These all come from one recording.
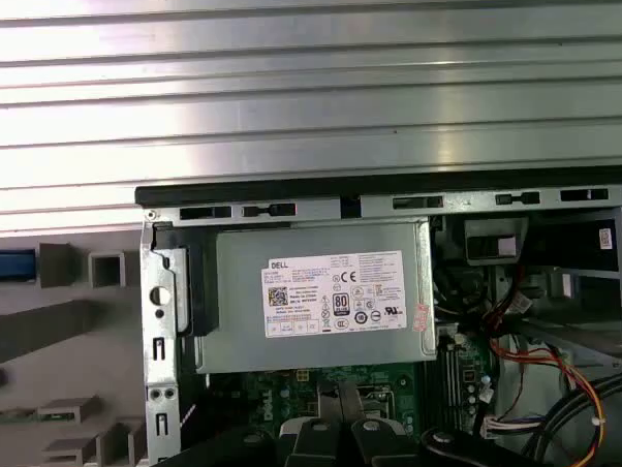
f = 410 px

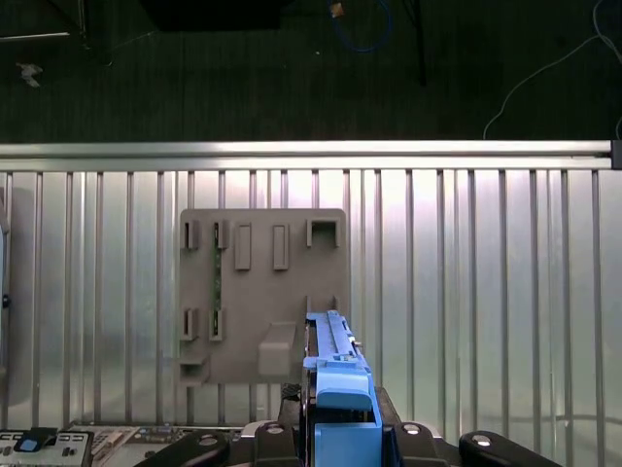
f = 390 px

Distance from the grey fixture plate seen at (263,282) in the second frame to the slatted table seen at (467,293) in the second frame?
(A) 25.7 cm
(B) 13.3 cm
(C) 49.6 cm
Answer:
A
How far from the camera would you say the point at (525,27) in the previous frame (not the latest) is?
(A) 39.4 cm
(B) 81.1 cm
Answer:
A
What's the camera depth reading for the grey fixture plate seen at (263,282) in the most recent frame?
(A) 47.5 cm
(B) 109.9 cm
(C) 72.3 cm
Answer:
A
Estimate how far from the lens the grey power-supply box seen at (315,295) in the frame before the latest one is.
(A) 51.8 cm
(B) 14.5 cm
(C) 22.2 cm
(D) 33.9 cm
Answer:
C
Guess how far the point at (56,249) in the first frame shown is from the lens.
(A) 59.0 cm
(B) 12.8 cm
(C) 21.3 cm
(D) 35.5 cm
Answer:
D
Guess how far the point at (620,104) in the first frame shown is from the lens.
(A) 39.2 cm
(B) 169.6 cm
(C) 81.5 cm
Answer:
A
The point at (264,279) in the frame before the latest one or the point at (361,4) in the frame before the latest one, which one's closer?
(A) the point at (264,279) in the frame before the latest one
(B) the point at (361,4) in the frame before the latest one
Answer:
A
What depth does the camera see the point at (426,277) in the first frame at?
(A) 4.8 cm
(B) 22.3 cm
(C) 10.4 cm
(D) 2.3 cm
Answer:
B
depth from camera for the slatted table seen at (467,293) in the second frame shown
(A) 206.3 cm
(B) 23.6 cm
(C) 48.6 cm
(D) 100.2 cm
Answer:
C
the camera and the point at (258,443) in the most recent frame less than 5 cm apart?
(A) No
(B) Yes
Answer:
A
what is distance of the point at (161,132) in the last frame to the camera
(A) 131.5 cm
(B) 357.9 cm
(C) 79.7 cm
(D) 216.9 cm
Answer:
A
